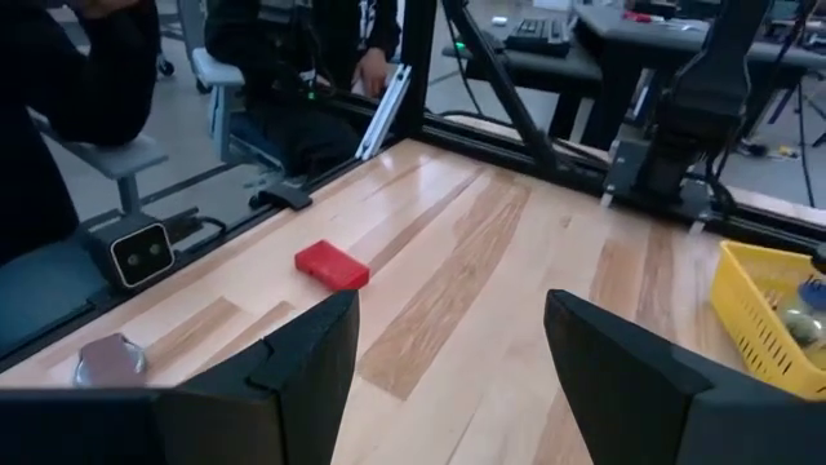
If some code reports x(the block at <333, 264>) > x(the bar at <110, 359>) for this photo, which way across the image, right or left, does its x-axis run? Right
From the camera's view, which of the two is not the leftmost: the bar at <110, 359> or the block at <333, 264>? The block
